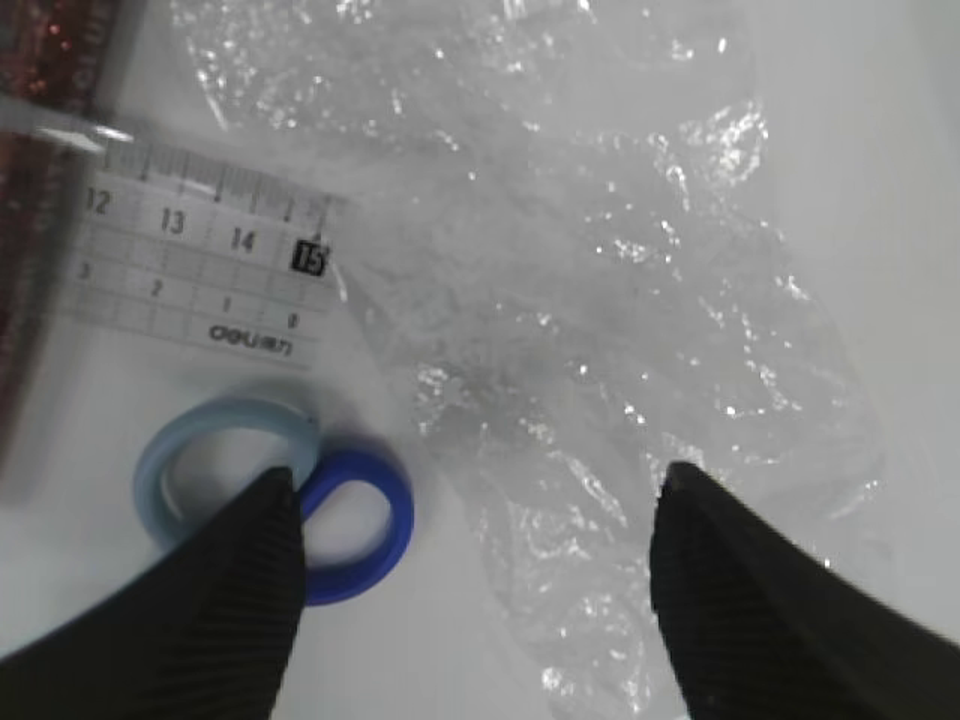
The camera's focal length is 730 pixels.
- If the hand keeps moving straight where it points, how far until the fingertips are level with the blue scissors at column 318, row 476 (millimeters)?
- 15 millimeters
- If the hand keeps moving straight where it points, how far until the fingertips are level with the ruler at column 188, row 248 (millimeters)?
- 6 millimeters
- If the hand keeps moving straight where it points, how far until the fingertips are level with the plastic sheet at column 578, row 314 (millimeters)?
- 28 millimeters
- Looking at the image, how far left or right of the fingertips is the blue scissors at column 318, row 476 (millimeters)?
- Left 29 millimeters
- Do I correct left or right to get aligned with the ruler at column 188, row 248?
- Left
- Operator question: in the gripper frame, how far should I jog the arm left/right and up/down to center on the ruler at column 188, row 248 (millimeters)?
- Left 42 millimeters, then up 39 millimeters
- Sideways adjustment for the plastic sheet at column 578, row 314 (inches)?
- Right 0.8 inches
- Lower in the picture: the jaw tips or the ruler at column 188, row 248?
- The jaw tips
